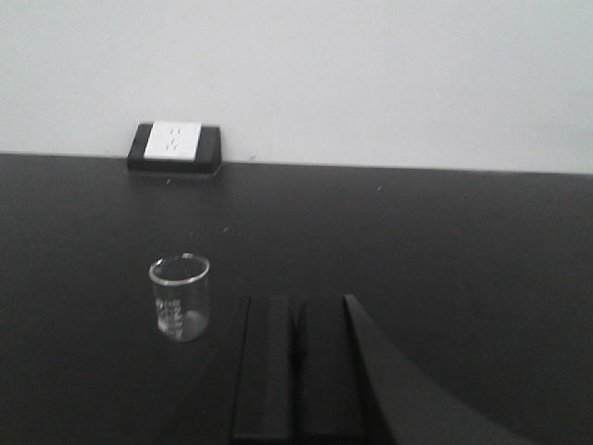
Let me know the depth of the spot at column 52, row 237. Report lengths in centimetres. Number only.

55.4

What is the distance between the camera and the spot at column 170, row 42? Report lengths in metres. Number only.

0.782

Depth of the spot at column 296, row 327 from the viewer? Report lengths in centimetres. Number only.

10.6

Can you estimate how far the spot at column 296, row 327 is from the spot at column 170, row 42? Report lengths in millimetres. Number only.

774

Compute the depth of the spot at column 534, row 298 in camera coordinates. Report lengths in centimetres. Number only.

45.7

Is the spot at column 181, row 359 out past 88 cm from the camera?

No

